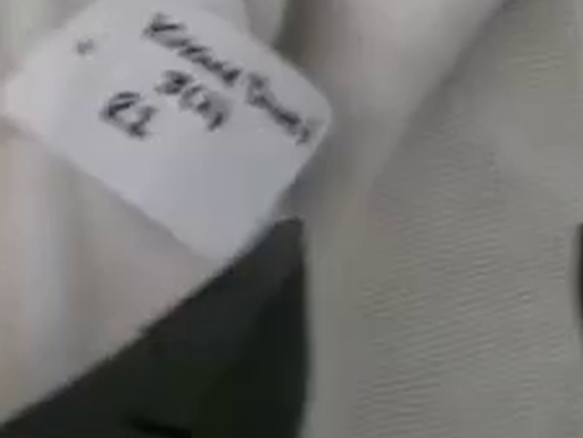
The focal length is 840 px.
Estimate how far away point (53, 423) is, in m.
0.059
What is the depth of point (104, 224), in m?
0.141
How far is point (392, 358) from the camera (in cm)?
17.9
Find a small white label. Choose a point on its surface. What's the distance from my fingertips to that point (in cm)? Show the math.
Where the fingertips would meet: pixel (442, 276), depth ≈ 11.0 cm
Small white label: pixel (164, 120), depth ≈ 13.9 cm
Ahead = object depth − fingertip depth = 13.9 − 11.0 = 2.9 cm
Right of the fingertips ≈ -4.3 cm
Down from the fingertips ≈ -2.1 cm
Total distance = √(ahead² + right² + down²) = √(2.9² + (-4.3)² + (-2.1)²) = 5.6 cm
